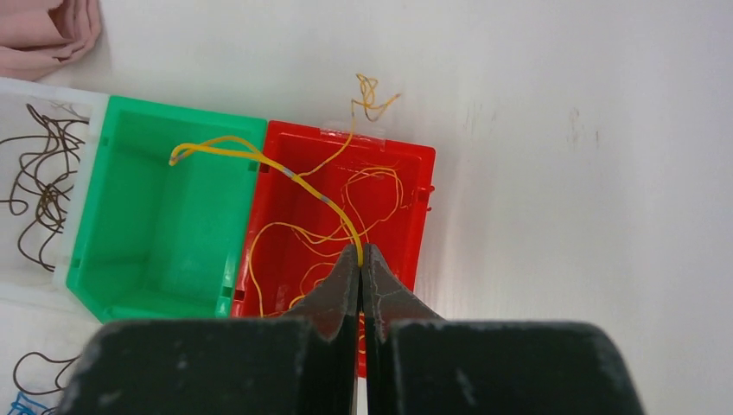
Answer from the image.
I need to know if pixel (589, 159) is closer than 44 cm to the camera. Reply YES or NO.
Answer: YES
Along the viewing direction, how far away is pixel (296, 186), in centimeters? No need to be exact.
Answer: Roughly 31 cm
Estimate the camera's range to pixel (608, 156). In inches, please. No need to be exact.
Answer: Roughly 13 in
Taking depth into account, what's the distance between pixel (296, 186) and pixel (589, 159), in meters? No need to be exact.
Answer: Roughly 0.26 m
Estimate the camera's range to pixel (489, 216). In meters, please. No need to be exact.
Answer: Roughly 0.33 m
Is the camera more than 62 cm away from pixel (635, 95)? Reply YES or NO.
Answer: NO
